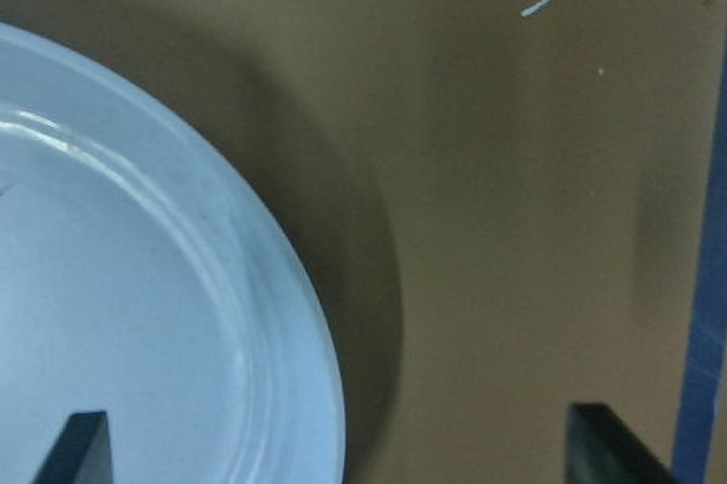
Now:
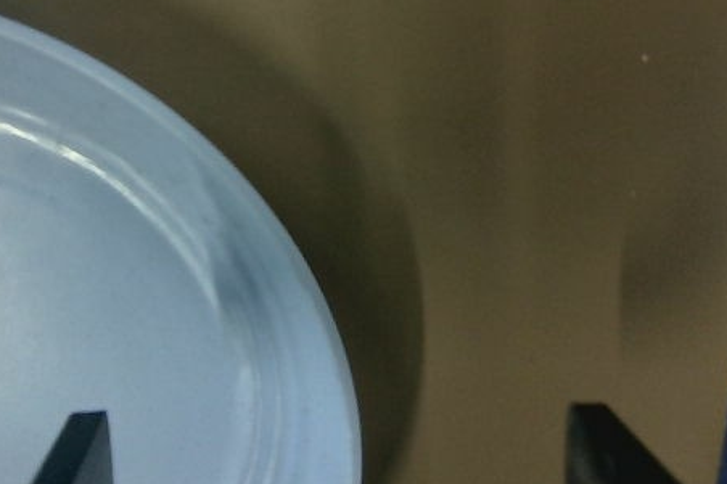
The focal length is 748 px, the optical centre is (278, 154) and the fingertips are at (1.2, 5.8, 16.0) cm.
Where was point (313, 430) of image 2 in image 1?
[301, 410]
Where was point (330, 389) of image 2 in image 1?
[317, 372]
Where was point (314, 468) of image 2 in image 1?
[302, 444]
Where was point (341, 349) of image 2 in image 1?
[328, 334]
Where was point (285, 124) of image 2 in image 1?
[277, 128]
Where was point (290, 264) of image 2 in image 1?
[281, 257]
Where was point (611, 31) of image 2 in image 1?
[571, 47]
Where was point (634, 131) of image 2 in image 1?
[592, 136]
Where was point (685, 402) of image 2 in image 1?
[642, 386]
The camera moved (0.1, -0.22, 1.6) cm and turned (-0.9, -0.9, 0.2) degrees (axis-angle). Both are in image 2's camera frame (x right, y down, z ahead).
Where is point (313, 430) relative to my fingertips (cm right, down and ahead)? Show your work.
In image 1: (301, 410)
Lens distortion: small
Corrected for the turn = (301, 410) rotated by (0.9, 0.9, -0.2) degrees = (313, 397)
Disparity in y = 397 - 430 = -33 px
Pixels from centre = 397 - 154 = 243 px
Depth = (focal length * move down - pixels from centre * move ahead) / disparity = (748 * (-0.22) - 243 * 1.6) / (-33) = (-164.56 - 388.8) / (-33) = -553.36 / (-33) = 16.8 cm
Right of the camera = (x - centre x) * depth / focal length = (313 - 278) * 16.8 / 748 = 0.8 cm
Down from the camera = (y - centre y) * depth / focal length = (430 - 154) * 16.8 / 748 = 6.2 cm
Offset = (right, down, depth) - fingertips = (0.8, 6.2, 16.8) - (1.2, 5.8, 16.0) = (-0.4, 0.4, 0.8) cm
If I closed now, would that point be between the fingertips? maybe
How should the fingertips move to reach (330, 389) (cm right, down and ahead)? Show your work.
In image 1: (317, 372)
Lens distortion: small
Corrected for the turn = (317, 372) rotated by (0.9, 0.9, -0.2) degrees = (329, 359)
Disparity in y = 359 - 389 = -30 px
Pixels from centre = 359 - 154 = 205 px
Depth = (focal length * move down - pixels from centre * move ahead) / disparity = (748 * (-0.22) - 205 * 1.6) / (-30) = (-164.56 - 328) / (-30) = -492.56 / (-30) = 16.4 cm
Right of the camera = (x - centre x) * depth / focal length = (330 - 278) * 16.4 / 748 = 1.1 cm
Down from the camera = (y - centre y) * depth / focal length = (389 - 154) * 16.4 / 748 = 5.2 cm
Offset = (right, down, depth) - fingertips = (1.1, 5.2, 16.4) - (1.2, 5.8, 16.0) = (-0.1, -0.6, 0.4) cm
If I closed now, would that point be between the fingertips? yes
